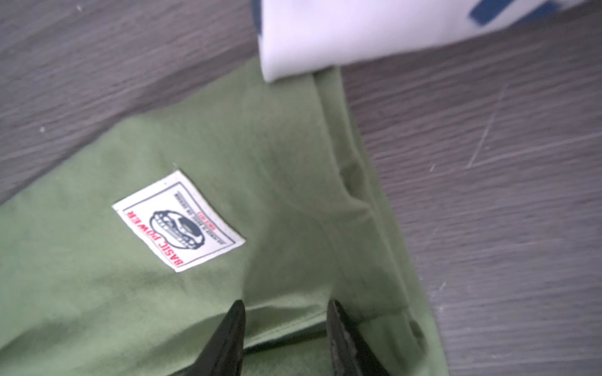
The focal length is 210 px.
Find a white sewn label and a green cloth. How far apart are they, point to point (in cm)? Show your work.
White sewn label: pixel (168, 214), depth ≈ 8.6 cm
Green cloth: pixel (101, 312), depth ≈ 10.5 cm
Offset in the image plane ≈ 6.5 cm
Depth offset = 10.5 - 8.6 = 1.9 cm
Straight-line distance = sqrt(offset in the image plane^2 + depth offset^2) = sqrt(6.5^2 + 1.9^2) = 6.8 cm
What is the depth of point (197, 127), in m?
0.077
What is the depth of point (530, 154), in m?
0.075
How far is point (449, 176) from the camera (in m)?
0.081
